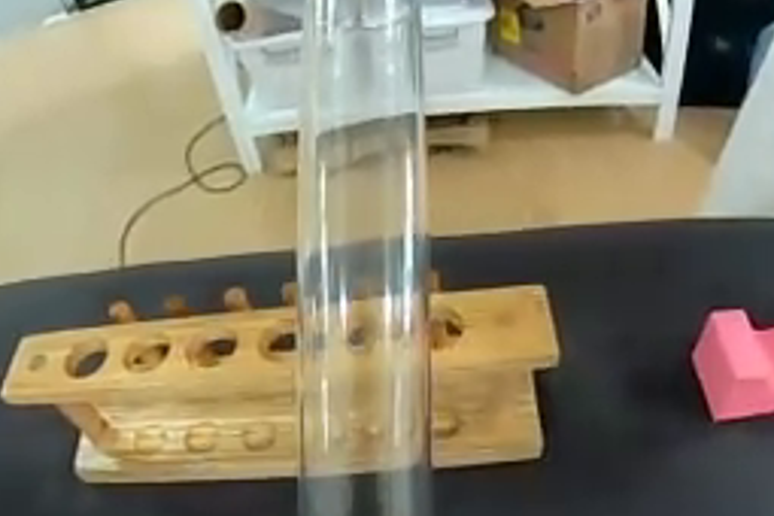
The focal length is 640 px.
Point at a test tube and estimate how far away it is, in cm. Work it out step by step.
Location: (359, 153)
Edges: (302, 490), (429, 490)
Apparent size = 429 - 302 = 127 px
Real size ≈ 2.0 cm
Depth = focal length × real size / apparent size = 640 × 2.0 / 127 = 10.1 cm
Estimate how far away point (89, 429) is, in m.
0.298
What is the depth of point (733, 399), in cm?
28.0
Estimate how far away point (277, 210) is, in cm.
160.8
